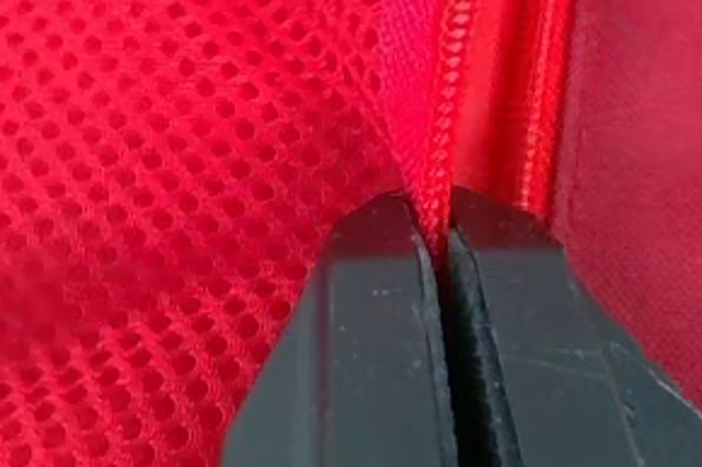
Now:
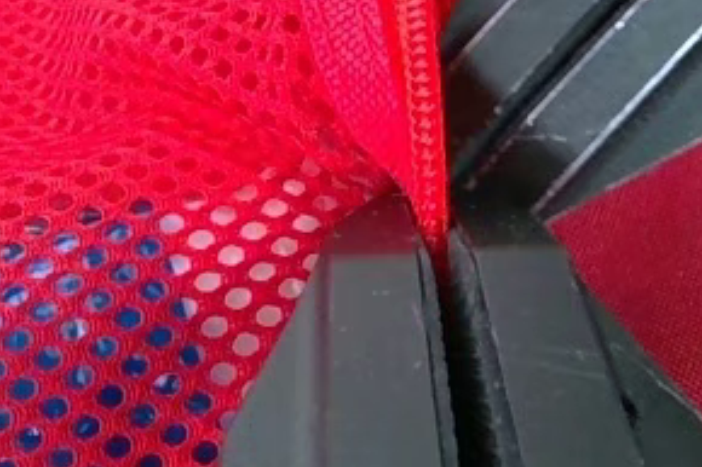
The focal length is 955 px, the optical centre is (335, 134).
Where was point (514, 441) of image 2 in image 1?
on the gripper
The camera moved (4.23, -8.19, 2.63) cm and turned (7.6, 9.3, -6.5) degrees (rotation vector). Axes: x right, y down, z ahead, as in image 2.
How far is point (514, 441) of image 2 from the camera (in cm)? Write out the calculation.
In image 1: it moves with the camera, so can't triangulate
Estimated depth: about 6.1 cm
